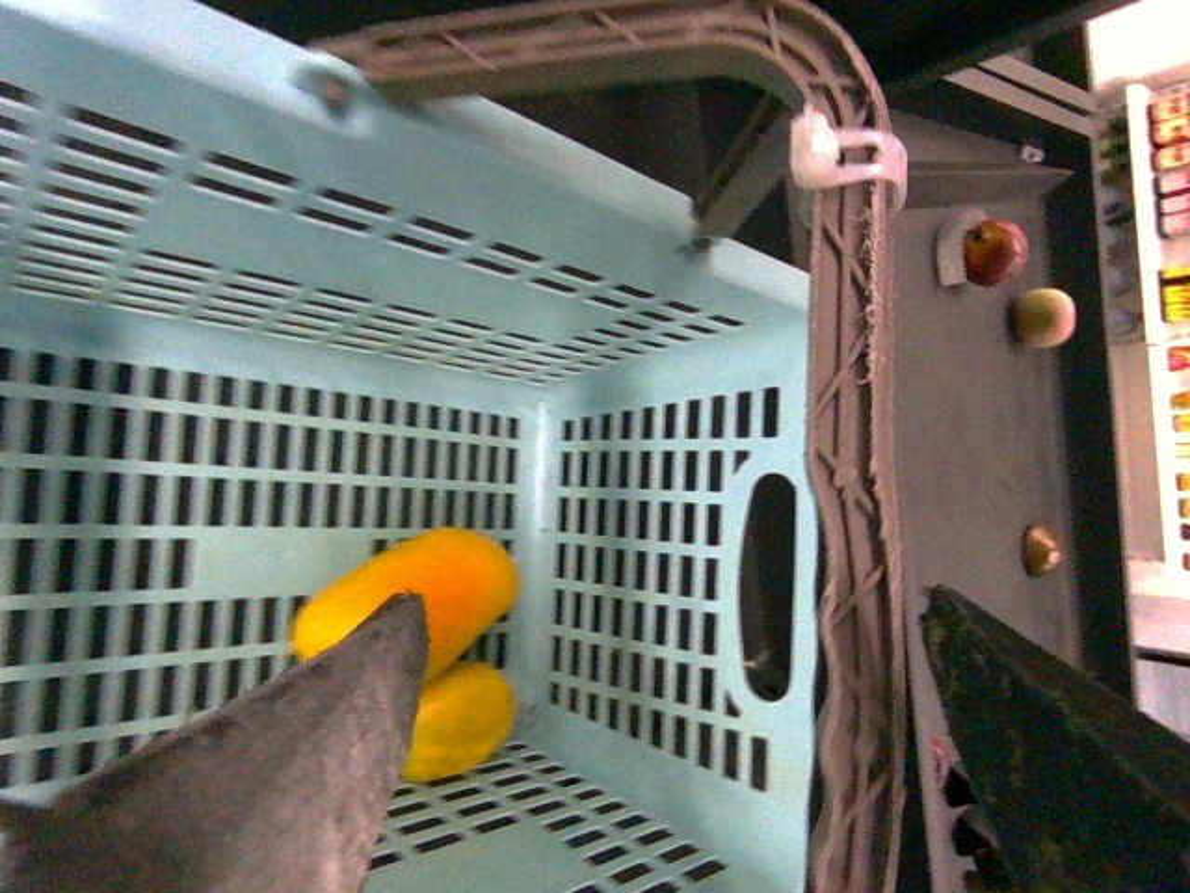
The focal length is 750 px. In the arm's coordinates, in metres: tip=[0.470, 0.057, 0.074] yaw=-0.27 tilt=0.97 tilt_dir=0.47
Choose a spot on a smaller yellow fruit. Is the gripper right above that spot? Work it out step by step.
Smaller yellow fruit: at (469, 706)
Going straight down, the gripper lands at: (79, 522)
Offset right in the image ≈ 0.160 m
Offset up in the image ≈ -0.090 m
Image right, in the arm's axes = (cos(yaw), sin(yaw)) = (cos(-0.27), sin(-0.27)) = (0.964, -0.267)
Image up, in the arm's axes = (-sin(yaw), cos(yaw)) = (0.267, 0.964)
Move = offset right × image right + offset up × image up = 0.160 × (0.964, -0.267) + (-0.090) × (0.267, 0.964) = (0.130, -0.129) m
Target = tip + move = (0.470, 0.057) + (0.130, -0.129) = (0.600, -0.072) m
Length of the move = √(0.130² + (-0.129)²) = 0.183 m
Lined up (within 0.02 m)? 0.183 ≥ 0.02, so no
